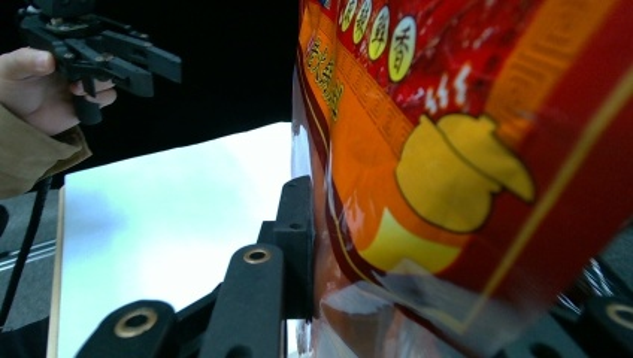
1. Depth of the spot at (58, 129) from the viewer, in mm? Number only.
373
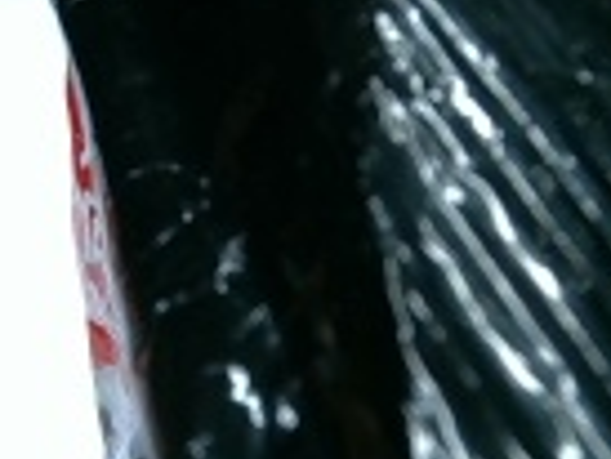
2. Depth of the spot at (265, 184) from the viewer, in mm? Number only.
72
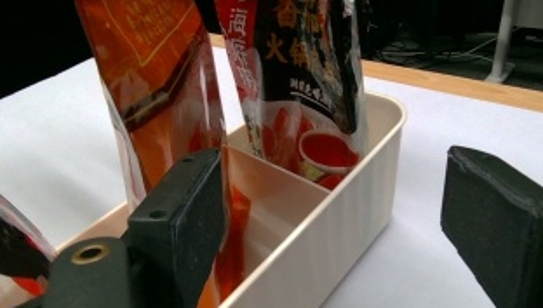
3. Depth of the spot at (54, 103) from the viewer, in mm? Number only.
551
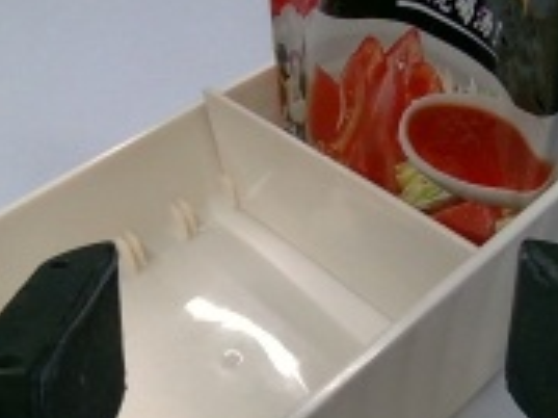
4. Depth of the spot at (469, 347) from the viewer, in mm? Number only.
170
